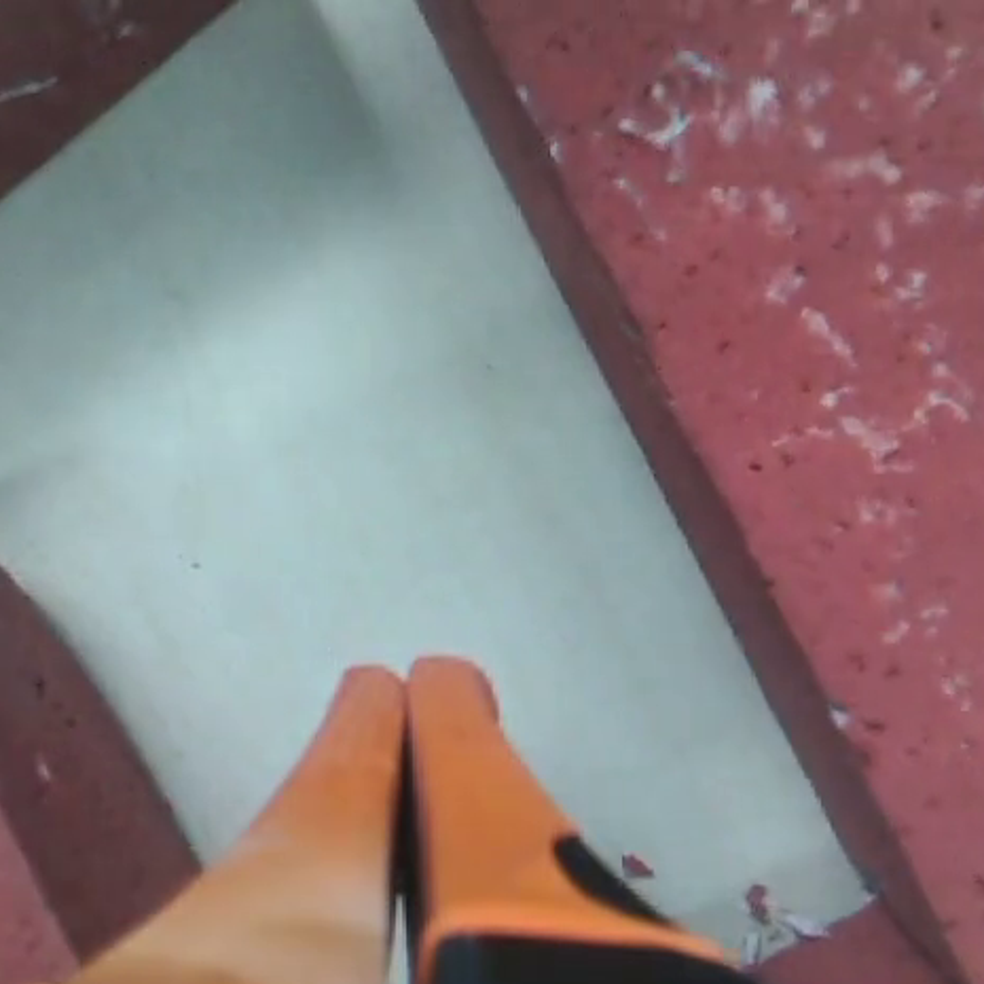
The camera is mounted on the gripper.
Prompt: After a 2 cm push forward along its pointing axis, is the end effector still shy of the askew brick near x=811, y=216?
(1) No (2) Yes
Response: 2

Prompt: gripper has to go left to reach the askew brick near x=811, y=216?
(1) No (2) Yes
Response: 1

